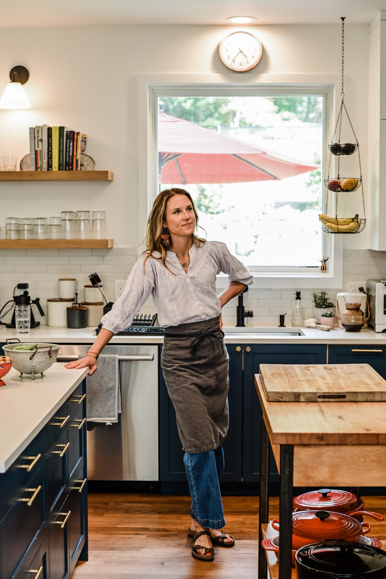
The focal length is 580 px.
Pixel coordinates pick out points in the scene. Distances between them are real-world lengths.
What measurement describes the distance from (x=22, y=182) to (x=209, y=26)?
5.53 ft

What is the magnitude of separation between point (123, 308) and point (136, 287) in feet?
0.46

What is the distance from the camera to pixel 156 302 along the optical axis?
2.95 meters

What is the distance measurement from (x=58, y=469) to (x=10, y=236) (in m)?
2.16

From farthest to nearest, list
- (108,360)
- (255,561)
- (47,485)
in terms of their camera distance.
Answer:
(108,360), (255,561), (47,485)

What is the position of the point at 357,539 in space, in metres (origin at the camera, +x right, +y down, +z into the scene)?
(0.57, 0.87, 2.03)

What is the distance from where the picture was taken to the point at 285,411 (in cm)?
178

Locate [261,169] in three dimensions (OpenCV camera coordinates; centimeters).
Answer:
(49, -86, 418)

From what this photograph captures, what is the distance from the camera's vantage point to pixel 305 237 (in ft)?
13.8

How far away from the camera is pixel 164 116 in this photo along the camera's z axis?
4.16 metres

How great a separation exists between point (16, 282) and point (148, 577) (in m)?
2.27

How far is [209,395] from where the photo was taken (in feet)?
9.64

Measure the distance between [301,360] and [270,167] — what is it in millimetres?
1448

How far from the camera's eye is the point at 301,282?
408cm

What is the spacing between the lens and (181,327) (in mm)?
2908

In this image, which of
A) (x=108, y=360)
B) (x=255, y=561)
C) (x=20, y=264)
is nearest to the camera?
(x=255, y=561)

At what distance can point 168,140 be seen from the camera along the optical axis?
4.18m

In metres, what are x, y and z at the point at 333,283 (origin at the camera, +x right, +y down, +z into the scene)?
(0.99, -0.05, 4.08)

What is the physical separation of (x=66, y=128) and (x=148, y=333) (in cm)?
153

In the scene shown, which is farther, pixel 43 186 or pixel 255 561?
pixel 43 186

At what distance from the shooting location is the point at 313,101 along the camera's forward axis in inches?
163

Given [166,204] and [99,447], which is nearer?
[166,204]

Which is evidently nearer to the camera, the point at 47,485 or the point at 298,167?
the point at 47,485
